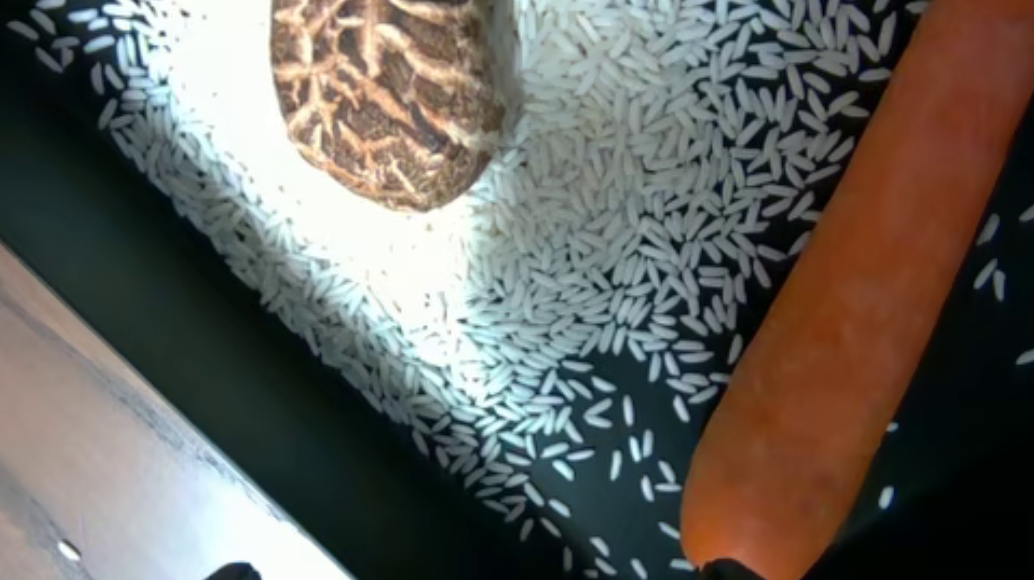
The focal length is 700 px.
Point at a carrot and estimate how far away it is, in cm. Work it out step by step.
Position in the image: (823, 374)
Edges: (816, 230), (945, 290)
Span in pixels = √((945 − 816)² + (290 − 230)²) = 142 px
Physical span ≈ 2.5 cm
Depth = focal length × physical span / span in pixels = 700 × 2.5 / 142 = 12.3 cm
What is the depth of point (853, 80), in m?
0.136
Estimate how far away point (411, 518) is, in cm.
15.2
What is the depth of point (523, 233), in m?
0.148
